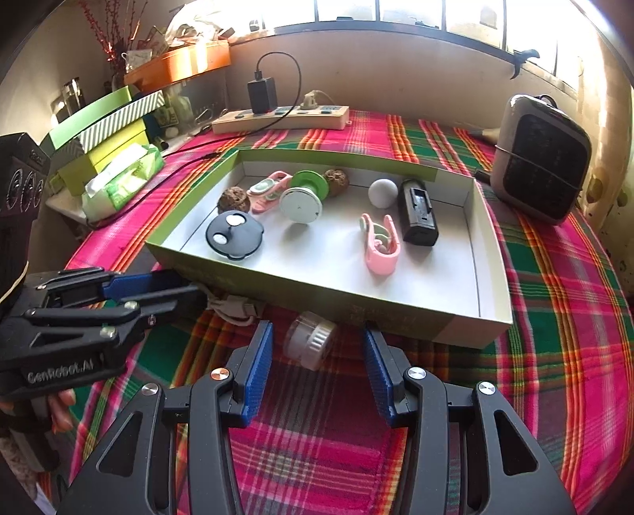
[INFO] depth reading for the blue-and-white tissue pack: No blue-and-white tissue pack in view.
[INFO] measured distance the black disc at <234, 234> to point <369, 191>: 11.3 cm.
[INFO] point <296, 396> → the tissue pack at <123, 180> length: 33.3 cm.
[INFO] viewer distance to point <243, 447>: 9.6 cm.
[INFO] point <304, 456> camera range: 9.3 cm.
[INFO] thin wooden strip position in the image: No thin wooden strip in view.
